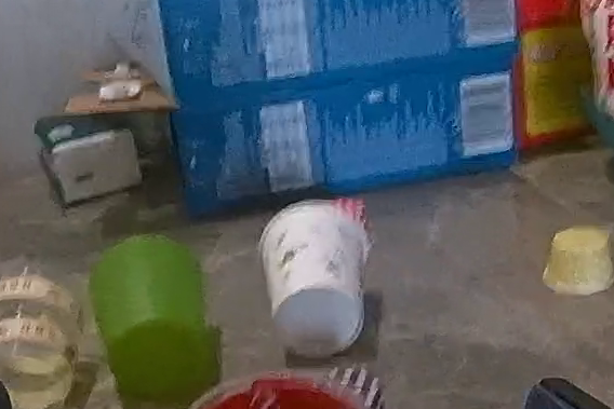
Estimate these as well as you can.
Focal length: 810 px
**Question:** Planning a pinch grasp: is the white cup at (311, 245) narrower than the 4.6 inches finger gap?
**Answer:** Yep.

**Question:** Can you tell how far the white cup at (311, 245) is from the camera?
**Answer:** Around 46.6 centimeters.

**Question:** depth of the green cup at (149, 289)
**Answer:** Around 44.1 centimeters.

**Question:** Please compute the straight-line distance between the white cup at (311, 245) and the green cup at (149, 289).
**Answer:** Around 9.7 centimeters.

